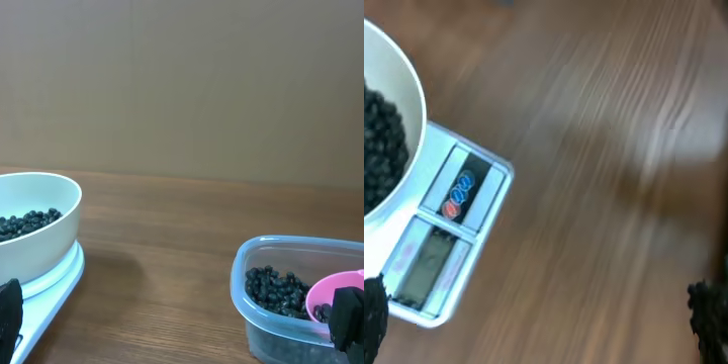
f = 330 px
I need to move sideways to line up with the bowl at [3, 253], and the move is 15 centimetres to the left.
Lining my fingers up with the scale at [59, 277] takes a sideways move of 13 centimetres to the left.
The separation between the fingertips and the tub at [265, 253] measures 25 centimetres.
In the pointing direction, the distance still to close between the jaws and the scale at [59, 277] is 19 centimetres.
